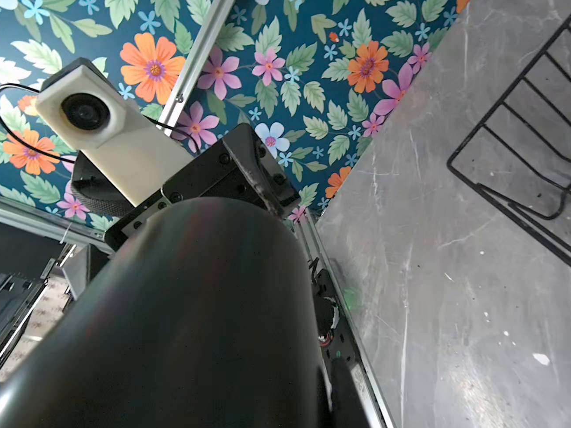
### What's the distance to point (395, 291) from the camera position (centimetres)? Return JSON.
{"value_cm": 44.6}

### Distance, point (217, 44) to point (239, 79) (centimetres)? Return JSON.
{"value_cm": 7.2}

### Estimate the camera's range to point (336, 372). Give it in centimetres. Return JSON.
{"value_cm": 8.3}

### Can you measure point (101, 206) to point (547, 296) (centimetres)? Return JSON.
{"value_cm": 44.1}

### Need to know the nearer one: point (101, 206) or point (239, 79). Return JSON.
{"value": "point (101, 206)"}

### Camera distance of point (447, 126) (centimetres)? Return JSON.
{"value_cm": 47.1}

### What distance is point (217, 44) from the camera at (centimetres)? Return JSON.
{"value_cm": 59.4}

